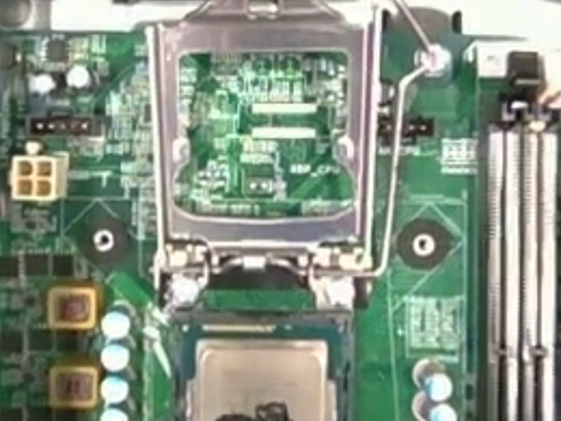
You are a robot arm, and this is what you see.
how far away is the point at (106, 398) from the camera in this shot
19.7 cm

Depth estimate for the point at (400, 346), please.
20.8 cm

How far from the camera would you say the point at (337, 208) is?
20.4 cm

Distance, the point at (531, 197) to the point at (139, 394)?
10.2 cm

Range to the point at (139, 394)?
20.4 cm

What's the range from the camera to the point at (531, 197)?
20.3 cm

How far off is the point at (145, 186) from whoever took this picture?
20.2 cm

